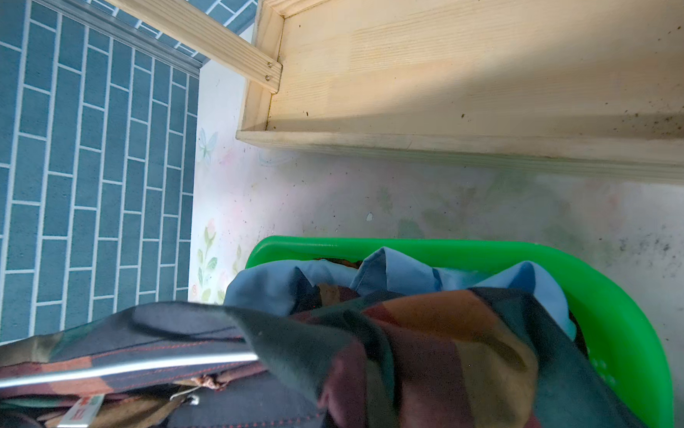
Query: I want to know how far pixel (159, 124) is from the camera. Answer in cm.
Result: Around 70.2 cm.
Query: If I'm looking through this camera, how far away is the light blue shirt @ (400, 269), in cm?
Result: Around 18.9 cm.
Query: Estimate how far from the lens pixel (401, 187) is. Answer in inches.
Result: Around 12.5 in.
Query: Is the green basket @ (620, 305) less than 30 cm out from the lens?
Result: Yep.
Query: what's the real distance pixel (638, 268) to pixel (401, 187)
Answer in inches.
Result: Around 8.4 in.
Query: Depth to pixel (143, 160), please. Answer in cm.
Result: Around 67.3 cm.
